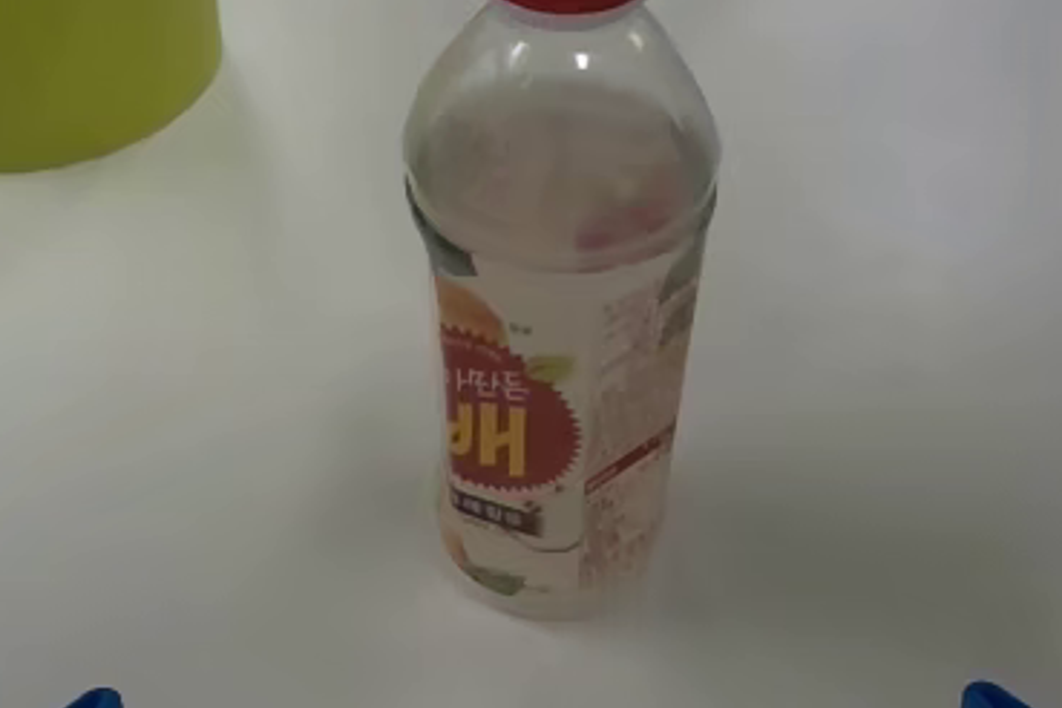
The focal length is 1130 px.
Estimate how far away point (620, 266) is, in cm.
22.9
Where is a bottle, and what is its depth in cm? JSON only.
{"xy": [562, 182], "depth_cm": 21.7}
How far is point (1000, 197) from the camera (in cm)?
46.4
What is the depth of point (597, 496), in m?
0.291
